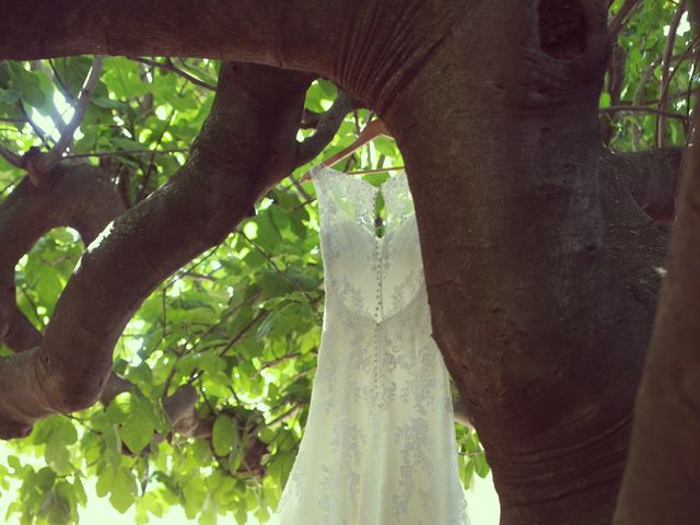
Can you tell if the row of buttons on dress back at (378, 305) is more than 2 metres away from the camera? Write 1 for yes and 0 for no.
1
Depth check: is the spot at (66, 245) in front of the wooden hanger at (354, 146) from the camera's point of view? Write 1 for yes and 0 for no.
0
Can you tell how far the dress bodice at (362, 249) is from the camera (meters)?
Around 4.41 metres.
